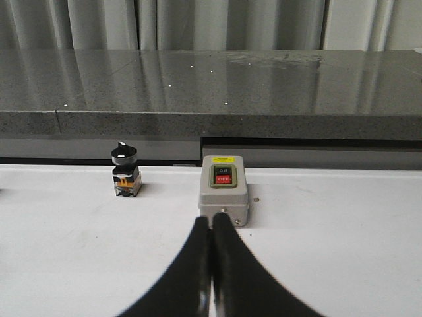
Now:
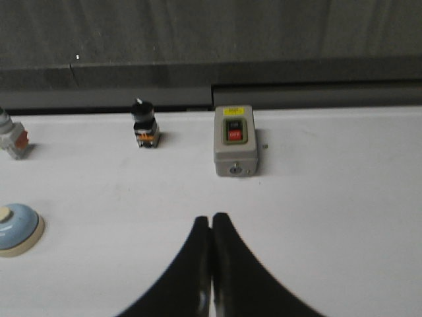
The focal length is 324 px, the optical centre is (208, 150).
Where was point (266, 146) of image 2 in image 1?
[257, 199]
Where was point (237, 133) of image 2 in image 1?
[226, 178]
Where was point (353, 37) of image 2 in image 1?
[341, 101]
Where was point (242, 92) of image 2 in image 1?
[233, 148]
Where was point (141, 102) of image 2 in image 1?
[124, 144]
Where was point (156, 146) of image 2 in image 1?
[136, 195]
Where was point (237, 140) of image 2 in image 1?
[225, 184]
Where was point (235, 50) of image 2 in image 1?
[225, 106]
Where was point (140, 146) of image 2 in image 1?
[117, 194]
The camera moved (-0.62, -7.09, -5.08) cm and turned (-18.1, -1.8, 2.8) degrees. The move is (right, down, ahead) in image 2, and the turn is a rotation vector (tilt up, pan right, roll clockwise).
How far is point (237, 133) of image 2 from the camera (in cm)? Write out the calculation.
In image 1: (226, 178)
Lens distortion: small
Corrected for the turn = (226, 178) rotated by (18.1, 1.8, -2.8) degrees = (236, 73)
Shift in y = 73 - 133 = -60 px
Pixels from centre = 73 - 150 = -77 px
Depth = (focal length × move down - pixels from centre × move ahead) / shift = (324 × (-7.09) - (-77) × (-5.08)) / (-60) = (-2297.16 - 391.16) / (-60) = -2688.32 / (-60) = 44.8 cm
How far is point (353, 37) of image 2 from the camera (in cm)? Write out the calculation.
In image 1: (341, 101)
Lens distortion: small
Corrected for the turn = (341, 101) rotated by (18.1, 1.8, -2.8) degrees = (363, -23)
Shift in y = -23 - 37 = -60 px
Pixels from centre = -23 - 150 = -173 px
Depth = (focal length × move down - pixels from centre × move ahead) / shift = (324 × (-7.09) - (-173) × (-5.08)) / (-60) = (-2297.16 - 878.84) / (-60) = -3176 / (-60) = 52.9 cm
